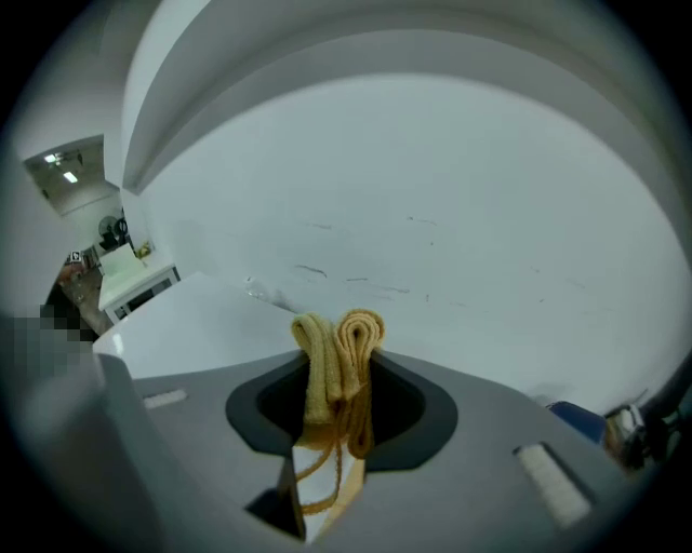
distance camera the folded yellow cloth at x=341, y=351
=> 0.09 m
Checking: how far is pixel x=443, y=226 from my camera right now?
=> 0.21 m
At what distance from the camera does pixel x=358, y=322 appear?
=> 0.10 m
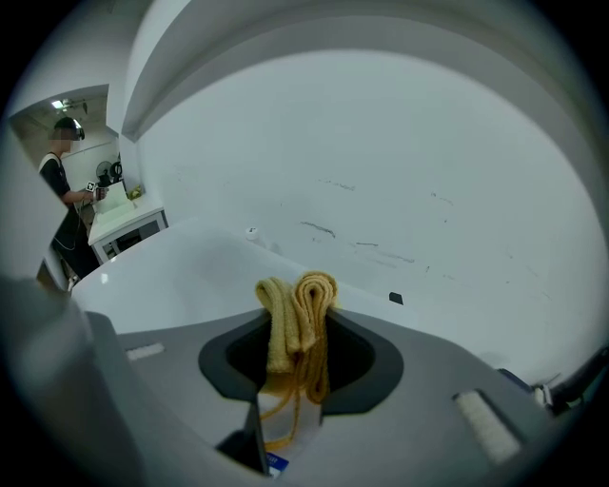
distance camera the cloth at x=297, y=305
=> 0.08 m
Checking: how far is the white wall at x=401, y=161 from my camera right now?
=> 0.18 m
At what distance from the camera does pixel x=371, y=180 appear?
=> 0.22 m
